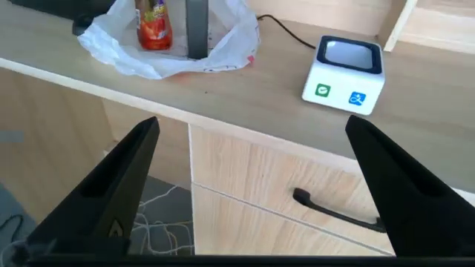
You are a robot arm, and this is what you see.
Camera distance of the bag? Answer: 35.8cm.
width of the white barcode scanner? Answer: 9.1cm.
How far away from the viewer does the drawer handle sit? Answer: 33.8cm.
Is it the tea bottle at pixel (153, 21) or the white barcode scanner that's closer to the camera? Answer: The white barcode scanner.
